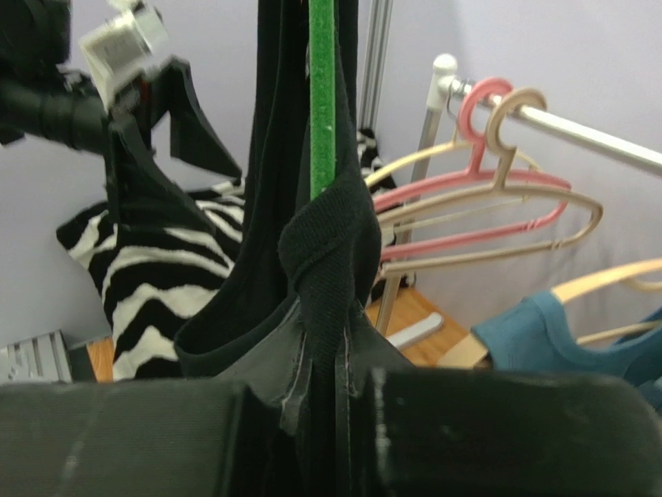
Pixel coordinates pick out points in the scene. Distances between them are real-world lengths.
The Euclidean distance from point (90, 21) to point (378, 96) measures 597 mm.
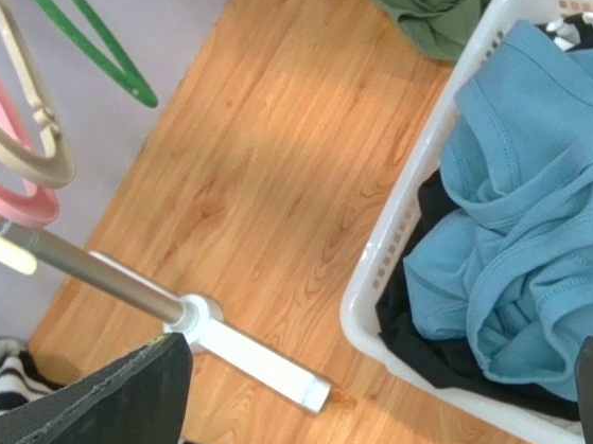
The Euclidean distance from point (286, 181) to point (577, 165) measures 418 mm.
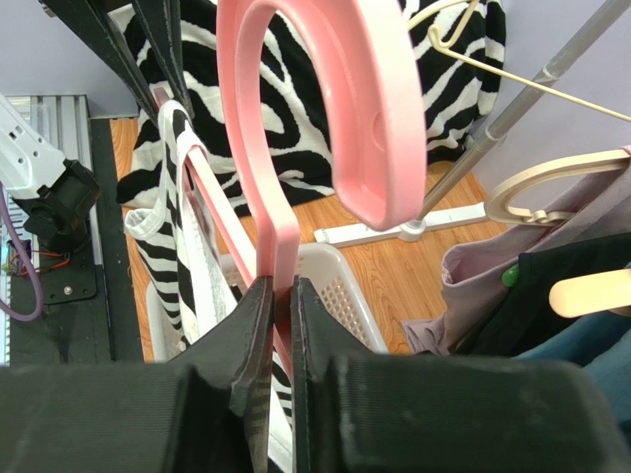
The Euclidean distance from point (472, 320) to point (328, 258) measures 201 mm.
